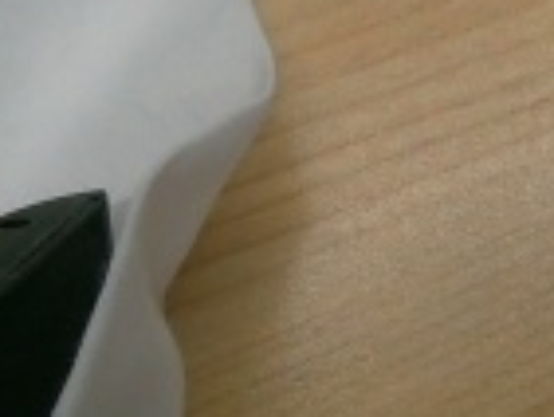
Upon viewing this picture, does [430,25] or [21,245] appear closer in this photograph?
[21,245]

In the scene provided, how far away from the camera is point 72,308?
0.084 m

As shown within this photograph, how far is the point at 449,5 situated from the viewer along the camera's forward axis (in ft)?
0.396

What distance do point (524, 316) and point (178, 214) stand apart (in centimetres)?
4.3

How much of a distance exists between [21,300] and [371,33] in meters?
0.066

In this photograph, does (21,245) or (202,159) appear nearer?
(21,245)

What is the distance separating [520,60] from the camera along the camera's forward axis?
115 mm

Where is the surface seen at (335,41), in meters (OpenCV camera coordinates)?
(0.009, -0.024, 0.121)

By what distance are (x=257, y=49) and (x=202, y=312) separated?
0.120ft

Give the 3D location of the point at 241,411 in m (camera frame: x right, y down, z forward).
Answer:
(-0.004, 0.023, 0.100)

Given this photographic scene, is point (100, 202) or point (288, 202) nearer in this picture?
point (100, 202)

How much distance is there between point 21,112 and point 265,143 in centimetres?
3.0

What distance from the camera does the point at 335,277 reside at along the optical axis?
0.105 meters

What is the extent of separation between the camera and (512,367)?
9.8cm

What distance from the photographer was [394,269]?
4.13 inches

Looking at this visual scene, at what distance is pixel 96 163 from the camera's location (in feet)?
0.326

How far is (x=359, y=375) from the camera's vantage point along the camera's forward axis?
10.0 cm

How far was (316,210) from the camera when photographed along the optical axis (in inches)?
4.32

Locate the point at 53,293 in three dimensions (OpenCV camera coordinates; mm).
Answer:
(-20, 8, 80)

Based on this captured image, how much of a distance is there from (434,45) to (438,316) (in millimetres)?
40

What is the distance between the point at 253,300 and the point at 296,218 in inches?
0.47
